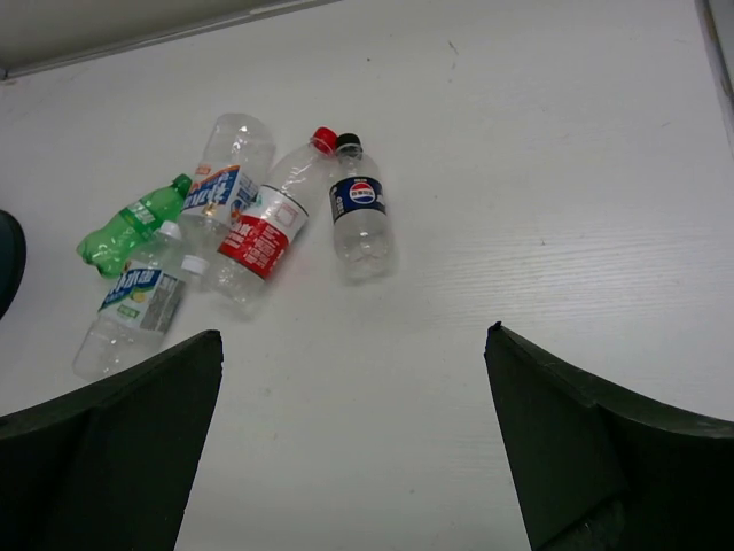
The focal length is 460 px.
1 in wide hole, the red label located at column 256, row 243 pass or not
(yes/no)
no

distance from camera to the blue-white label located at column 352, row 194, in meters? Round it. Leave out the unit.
0.45

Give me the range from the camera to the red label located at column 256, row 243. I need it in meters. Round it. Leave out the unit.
0.47

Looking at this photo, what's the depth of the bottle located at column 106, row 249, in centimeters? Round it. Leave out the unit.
54

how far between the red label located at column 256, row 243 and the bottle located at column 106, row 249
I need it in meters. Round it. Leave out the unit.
0.21

